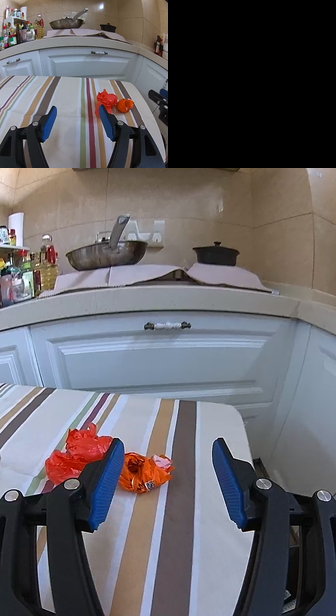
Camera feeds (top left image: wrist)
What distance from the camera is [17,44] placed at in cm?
39.7

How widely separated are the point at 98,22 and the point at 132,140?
1181mm

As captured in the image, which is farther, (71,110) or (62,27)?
(62,27)

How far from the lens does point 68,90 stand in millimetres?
291

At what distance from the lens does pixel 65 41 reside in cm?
42.3

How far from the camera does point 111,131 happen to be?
0.231 ft

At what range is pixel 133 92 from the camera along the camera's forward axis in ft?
0.993

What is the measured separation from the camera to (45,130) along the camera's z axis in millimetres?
66

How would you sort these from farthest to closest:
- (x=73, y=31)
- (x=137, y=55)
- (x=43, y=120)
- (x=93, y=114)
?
(x=137, y=55) > (x=73, y=31) > (x=93, y=114) > (x=43, y=120)

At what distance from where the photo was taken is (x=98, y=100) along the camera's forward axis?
0.210 m

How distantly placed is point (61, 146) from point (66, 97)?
0.505ft

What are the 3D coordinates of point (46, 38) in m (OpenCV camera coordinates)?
(-0.235, -0.304, 0.435)

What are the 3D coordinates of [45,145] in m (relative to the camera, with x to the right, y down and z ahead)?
(-0.080, 0.130, 0.124)

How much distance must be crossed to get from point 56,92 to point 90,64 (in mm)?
358

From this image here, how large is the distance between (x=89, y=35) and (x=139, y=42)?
58.9 centimetres

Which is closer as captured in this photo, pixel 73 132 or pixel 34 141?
pixel 34 141

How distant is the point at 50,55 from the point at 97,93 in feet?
1.227

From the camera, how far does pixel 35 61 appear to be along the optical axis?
44.2 cm

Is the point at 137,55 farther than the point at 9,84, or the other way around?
the point at 137,55

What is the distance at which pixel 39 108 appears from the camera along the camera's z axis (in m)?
0.206

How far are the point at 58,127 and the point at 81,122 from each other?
0.187 ft

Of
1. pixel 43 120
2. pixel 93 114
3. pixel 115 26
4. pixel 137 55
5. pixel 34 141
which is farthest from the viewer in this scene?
pixel 115 26

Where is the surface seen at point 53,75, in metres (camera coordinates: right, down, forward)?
(-0.211, -0.063, 0.546)
